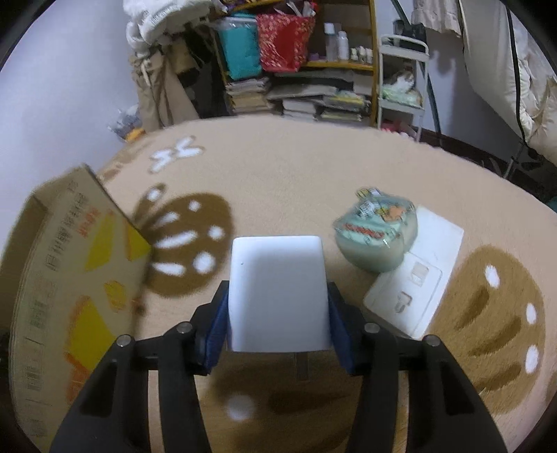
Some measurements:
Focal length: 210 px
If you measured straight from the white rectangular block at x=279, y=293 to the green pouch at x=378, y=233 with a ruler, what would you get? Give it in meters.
~0.072 m
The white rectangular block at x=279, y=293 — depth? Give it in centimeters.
~10.2 cm
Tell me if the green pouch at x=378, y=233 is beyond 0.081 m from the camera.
yes
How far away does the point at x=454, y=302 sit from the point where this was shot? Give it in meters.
~0.113 m
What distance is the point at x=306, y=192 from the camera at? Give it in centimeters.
~19.9 cm
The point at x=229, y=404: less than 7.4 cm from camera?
no
